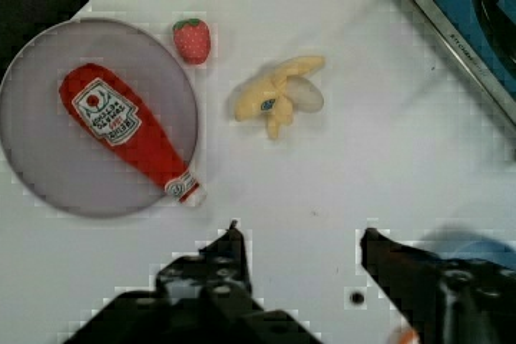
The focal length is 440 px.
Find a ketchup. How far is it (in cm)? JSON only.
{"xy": [126, 129], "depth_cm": 48.9}
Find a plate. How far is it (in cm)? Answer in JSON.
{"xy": [45, 156], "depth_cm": 53.6}
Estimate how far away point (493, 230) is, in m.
0.56
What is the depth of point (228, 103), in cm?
55.9
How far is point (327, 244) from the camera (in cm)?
56.0
